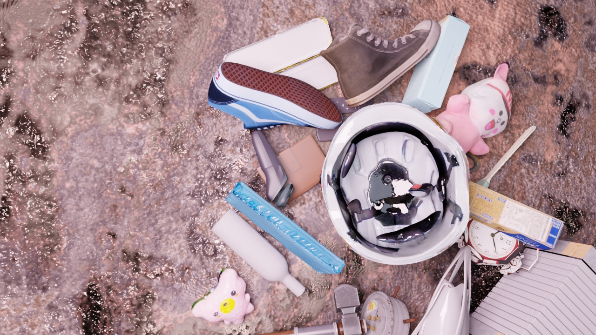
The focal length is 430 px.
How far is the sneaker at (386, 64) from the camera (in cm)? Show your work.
Opposite edges: (344, 98), (439, 24)
Real size parallel to the image plane ~ 21.9 cm
Size in the image = sqrt((439 - 344)**2 + (98 - 24)**2) = 120 px
Depth = focal length * real size / size in the image = 430 * 21.9 / 120 = 78.5 cm
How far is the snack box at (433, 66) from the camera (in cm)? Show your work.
Opposite edges: (454, 16), (419, 110)
Real size parallel to the image plane ~ 19.1 cm
Size in the image = sqrt((454 - 419)**2 + (110 - 16)**2) = 100 px
Depth = focal length * real size / size in the image = 430 * 19.1 / 100 = 82.1 cm
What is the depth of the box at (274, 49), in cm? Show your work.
Opposite edges: (223, 62), (327, 20)
Real size parallel to the image plane ~ 20.5 cm
Size in the image = sqrt((327 - 223)**2 + (62 - 20)**2) = 112 px
Depth = focal length * real size / size in the image = 430 * 20.5 / 112 = 78.7 cm
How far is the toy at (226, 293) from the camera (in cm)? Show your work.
Opposite edges: (234, 269), (194, 316)
Real size parallel to the image plane ~ 10.8 cm
Size in the image = sqrt((234 - 194)**2 + (316 - 269)**2) = 62 px
Depth = focal length * real size / size in the image = 430 * 10.8 / 62 = 74.9 cm
